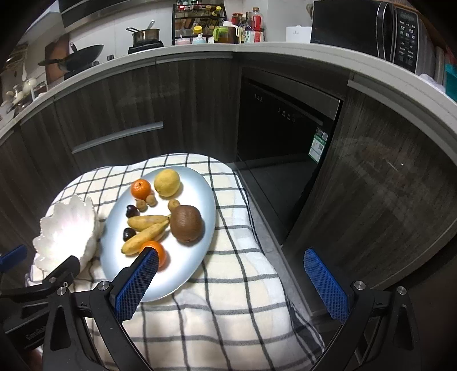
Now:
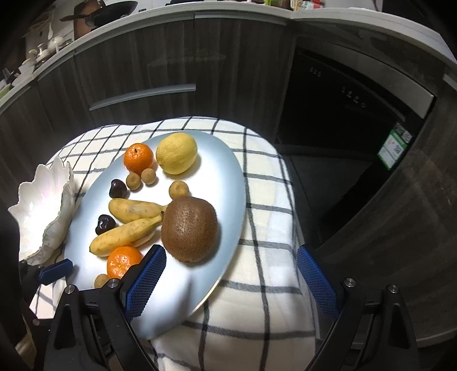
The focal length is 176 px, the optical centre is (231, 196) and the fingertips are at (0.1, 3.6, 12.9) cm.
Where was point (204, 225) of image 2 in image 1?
[195, 217]
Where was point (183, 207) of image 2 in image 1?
[182, 210]
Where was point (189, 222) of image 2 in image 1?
[187, 216]
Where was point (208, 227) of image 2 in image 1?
[197, 219]
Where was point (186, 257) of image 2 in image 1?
[188, 237]
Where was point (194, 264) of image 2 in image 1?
[192, 244]
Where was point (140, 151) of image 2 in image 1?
[143, 184]
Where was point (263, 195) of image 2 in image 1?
[226, 199]
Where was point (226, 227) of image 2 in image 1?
[206, 221]
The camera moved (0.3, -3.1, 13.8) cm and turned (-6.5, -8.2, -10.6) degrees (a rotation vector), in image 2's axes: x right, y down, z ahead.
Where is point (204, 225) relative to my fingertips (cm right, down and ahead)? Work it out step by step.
Same point in image 1: (195, 217)
Lens distortion: small
Corrected for the turn = (195, 217) rotated by (6.5, 8.2, 10.6) degrees = (219, 192)
Disparity in y = 192 - 225 = -33 px
Pixels from centre = 192 - 196 = -4 px
Depth = (focal length * move down - pixels from centre * move ahead) / disparity = (176 * (-3.1) - (-4) * 13.8) / (-33) = (-545.6 - (-55.2)) / (-33) = -490.4 / (-33) = 14.9 cm
Right of the camera = (x - centre x) * depth / focal length = (204 - 231) * 14.9 / 176 = -2.3 cm
Down from the camera = (y - centre y) * depth / focal length = (225 - 196) * 14.9 / 176 = 2.5 cm
From the fingertips = (right, down, depth) - fingertips = (-2.3, 2.5, 14.9) - (0.1, 3.6, 12.9) = (-2.4, -1.1, 2.0) cm
Between the fingers? no
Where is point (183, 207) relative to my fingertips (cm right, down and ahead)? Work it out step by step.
Same point in image 1: (182, 210)
Lens distortion: small
Corrected for the turn = (182, 210) rotated by (6.5, 8.2, 10.6) degrees = (208, 183)
Disparity in x = 208 - 183 = 25 px
Pixels from centre = 208 - 231 = -23 px
Depth = (focal length * move right - pixels from centre * move ahead) / disparity = (176 * 0.3 - (-23) * 13.8) / 25 = (52.8 - (-317.4)) / 25 = 370.2 / 25 = 14.8 cm
Right of the camera ~ -4.2 cm
Down from the camera ~ 1.0 cm
From the fingertips = (right, down, depth) - fingertips = (-4.2, 1.0, 14.8) - (0.1, 3.6, 12.9) = (-4.3, -2.6, 1.9) cm
Between the fingers? no
